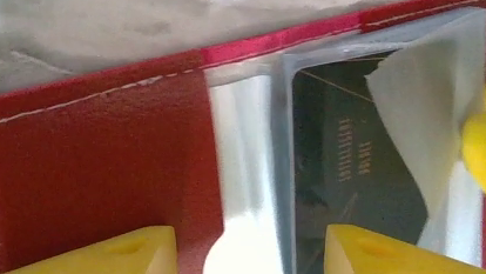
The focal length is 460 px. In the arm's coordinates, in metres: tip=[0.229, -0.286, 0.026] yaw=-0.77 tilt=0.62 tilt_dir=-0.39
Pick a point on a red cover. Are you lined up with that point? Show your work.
Red cover: pixel (40, 171)
Going straight down, the gripper lands at: (223, 226)
Gap right in the image: about -0.036 m
Gap up in the image: about 0.022 m
Image right, in the arm's axes = (cos(yaw), sin(yaw)) = (cos(-0.77), sin(-0.77)) = (0.718, -0.696)
Image up, in the arm's axes = (-sin(yaw), cos(yaw)) = (0.696, 0.718)
Move = gap right * image right + gap up * image up = -0.036 * (0.718, -0.696) + 0.022 * (0.696, 0.718) = (-0.011, 0.041) m
New position = tip + move = (0.229, -0.286) + (-0.011, 0.041) = (0.218, -0.245) m
Distance to move = sqrt((-0.011)^2 + 0.041^2) = 0.042 m
Lined up (within 0.02 m)? 0.042 >= 0.02, so no
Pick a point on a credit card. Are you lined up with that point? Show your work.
Credit card: pixel (356, 171)
Going straight down, the gripper lands at: (223, 226)
Gap right in the image: about 0.031 m
Gap up in the image: about 0.009 m
Image right, in the arm's axes = (cos(yaw), sin(yaw)) = (cos(-0.77), sin(-0.77)) = (0.718, -0.696)
Image up, in the arm's axes = (-sin(yaw), cos(yaw)) = (0.696, 0.718)
Move = gap right * image right + gap up * image up = 0.031 * (0.718, -0.696) + 0.009 * (0.696, 0.718) = (0.029, -0.015) m
New position = tip + move = (0.229, -0.286) + (0.029, -0.015) = (0.258, -0.301) m
Distance to move = sqrt(0.029^2 + (-0.015)^2) = 0.033 m
Lined up (within 0.02 m)? 0.033 >= 0.02, so no
